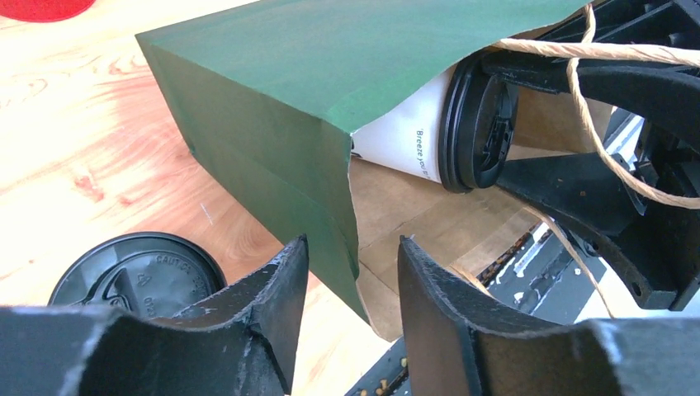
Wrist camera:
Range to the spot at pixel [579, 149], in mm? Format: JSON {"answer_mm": 232}
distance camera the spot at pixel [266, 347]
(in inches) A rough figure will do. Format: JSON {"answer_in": 3}
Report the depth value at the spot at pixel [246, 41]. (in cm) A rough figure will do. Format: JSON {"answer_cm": 20}
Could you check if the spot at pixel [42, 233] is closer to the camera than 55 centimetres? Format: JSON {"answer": true}
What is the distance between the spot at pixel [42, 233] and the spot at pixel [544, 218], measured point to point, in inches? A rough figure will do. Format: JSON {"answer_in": 15}
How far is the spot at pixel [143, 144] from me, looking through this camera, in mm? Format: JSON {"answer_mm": 323}
